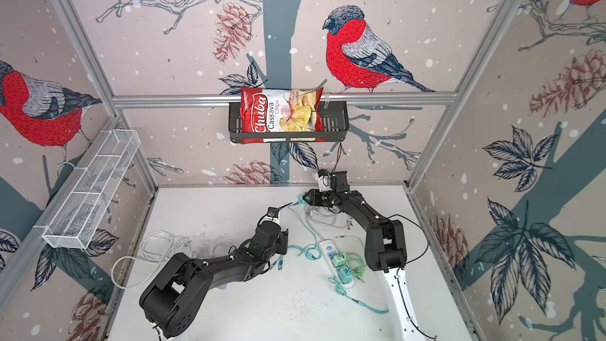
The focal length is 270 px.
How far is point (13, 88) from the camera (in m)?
0.62
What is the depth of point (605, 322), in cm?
55.3
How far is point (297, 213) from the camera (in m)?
1.10
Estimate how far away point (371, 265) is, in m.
0.74
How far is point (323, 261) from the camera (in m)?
0.99
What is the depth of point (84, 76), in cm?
86.0
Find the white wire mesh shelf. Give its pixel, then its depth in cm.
(92, 188), 80.7 cm
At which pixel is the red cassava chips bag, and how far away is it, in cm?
(262, 109), 90.7 cm
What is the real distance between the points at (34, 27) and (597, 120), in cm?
136.2
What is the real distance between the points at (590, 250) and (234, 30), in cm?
104.3
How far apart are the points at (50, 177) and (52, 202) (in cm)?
7.4
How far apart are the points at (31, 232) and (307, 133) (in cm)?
79.8
